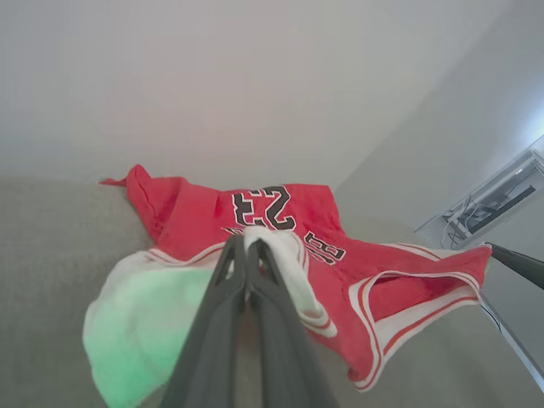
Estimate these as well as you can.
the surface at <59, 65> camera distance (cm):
28.2
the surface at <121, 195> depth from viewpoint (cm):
28.0
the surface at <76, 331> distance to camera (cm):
17.1
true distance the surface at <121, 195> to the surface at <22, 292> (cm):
13.0
